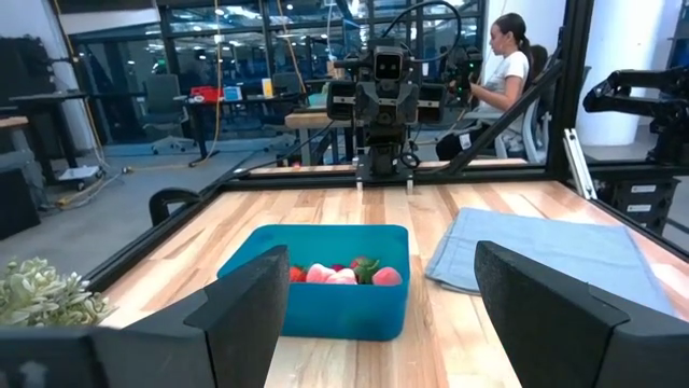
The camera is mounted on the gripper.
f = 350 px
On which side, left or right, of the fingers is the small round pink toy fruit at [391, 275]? right
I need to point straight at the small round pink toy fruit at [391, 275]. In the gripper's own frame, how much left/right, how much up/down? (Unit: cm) Move 3.6 cm right and 15.5 cm down.
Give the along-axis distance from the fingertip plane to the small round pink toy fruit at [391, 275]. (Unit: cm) 23.4 cm from the fingertips.
